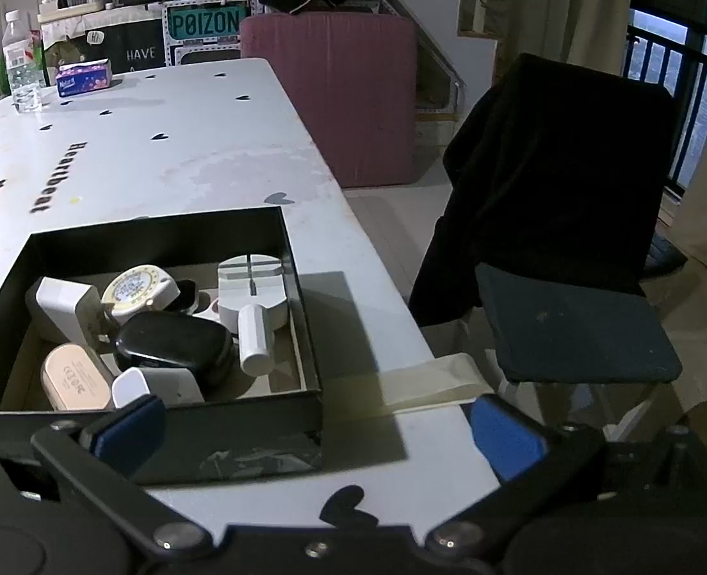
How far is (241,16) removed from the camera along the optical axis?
1766 millimetres

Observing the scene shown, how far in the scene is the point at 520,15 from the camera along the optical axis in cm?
233.7

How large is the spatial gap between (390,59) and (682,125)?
157.2 cm

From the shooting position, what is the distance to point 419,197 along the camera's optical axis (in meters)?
2.032

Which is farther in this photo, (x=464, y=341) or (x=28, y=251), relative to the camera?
(x=464, y=341)

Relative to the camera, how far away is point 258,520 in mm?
222

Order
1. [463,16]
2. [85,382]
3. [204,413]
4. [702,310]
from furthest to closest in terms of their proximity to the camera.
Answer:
[463,16] → [702,310] → [85,382] → [204,413]

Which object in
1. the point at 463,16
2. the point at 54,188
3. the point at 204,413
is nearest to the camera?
the point at 204,413

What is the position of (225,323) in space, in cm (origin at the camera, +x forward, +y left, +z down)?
(30.8, 8.5, 2.4)

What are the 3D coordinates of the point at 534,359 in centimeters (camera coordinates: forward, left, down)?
(76.1, -30.8, 12.3)

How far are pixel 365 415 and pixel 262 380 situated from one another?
0.069 metres

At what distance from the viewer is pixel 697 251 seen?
1.748m

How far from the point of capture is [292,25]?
164.2cm

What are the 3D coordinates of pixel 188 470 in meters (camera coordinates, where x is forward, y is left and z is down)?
(0.224, 0.084, 0.096)

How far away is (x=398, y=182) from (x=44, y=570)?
6.992 ft

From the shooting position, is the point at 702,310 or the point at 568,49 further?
the point at 568,49

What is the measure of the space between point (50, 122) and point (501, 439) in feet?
2.979

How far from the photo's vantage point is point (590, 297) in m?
0.901

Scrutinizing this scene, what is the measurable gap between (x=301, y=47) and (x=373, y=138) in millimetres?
497

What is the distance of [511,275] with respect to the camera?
94.4cm

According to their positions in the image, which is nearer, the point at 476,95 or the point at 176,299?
the point at 176,299

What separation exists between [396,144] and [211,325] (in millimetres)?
1857

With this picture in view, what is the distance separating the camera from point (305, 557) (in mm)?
51
